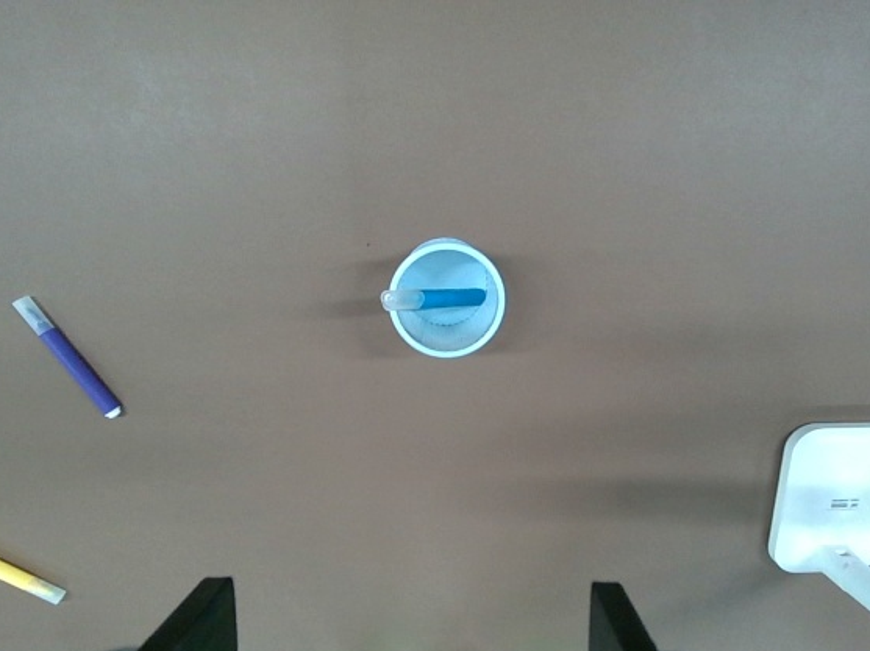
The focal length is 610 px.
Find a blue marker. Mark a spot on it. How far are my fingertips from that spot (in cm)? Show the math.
Where the fingertips would meet: pixel (418, 597), depth ≈ 16.4 cm
Blue marker: pixel (25, 305), depth ≈ 54.9 cm
Ahead = object depth − fingertip depth = 54.9 − 16.4 = 38.5 cm
Right of the fingertips ≈ -38.6 cm
Down from the fingertips ≈ -12.6 cm
Total distance = √(ahead² + right² + down²) = √(38.5² + (-38.6)² + (-12.6)²) = 56.0 cm
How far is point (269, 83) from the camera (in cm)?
50.6
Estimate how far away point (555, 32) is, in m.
0.50
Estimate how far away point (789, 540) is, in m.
0.64
